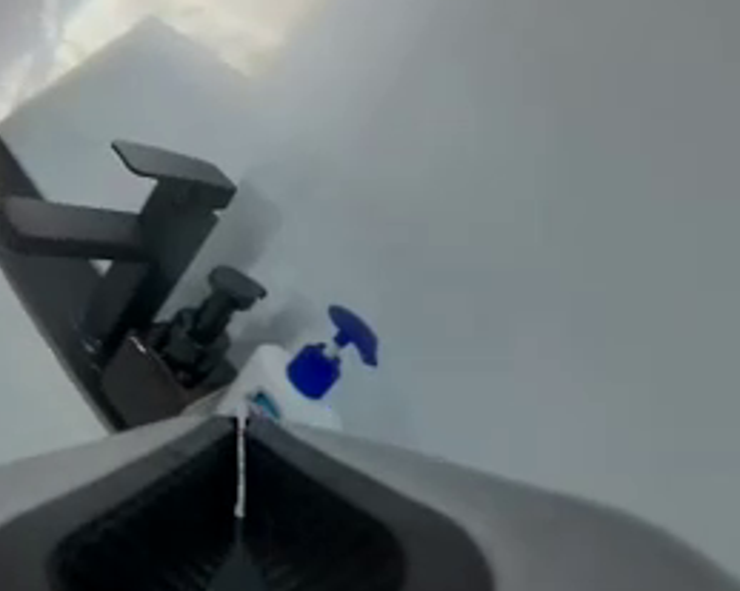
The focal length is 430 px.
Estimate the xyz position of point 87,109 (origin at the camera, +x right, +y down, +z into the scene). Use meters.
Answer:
(-0.302, -0.197, 0.368)

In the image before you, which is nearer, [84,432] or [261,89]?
[84,432]

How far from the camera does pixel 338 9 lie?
29.6 centimetres

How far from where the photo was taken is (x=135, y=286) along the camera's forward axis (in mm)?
286

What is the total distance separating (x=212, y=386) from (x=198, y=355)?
0.092 feet

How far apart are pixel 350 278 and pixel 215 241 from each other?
0.122 m

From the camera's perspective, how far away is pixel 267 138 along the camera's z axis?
32.7 cm

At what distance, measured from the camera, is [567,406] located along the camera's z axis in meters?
0.307

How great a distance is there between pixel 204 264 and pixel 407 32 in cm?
25.4

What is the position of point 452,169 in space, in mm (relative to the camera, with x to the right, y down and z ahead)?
(60, -85, 300)

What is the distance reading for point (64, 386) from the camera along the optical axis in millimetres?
279

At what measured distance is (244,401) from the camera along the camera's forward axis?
0.281 meters

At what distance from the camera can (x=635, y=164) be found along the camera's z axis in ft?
0.894

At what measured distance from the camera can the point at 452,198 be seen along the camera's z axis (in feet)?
0.993

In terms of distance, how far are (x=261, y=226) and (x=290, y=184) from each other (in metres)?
0.043

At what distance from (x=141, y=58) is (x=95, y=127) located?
0.093 m

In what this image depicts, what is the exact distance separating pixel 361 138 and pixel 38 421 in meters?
0.339

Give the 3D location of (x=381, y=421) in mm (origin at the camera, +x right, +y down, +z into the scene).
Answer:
(10, 95, 339)

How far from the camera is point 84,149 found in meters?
0.375

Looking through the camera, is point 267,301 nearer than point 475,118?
No
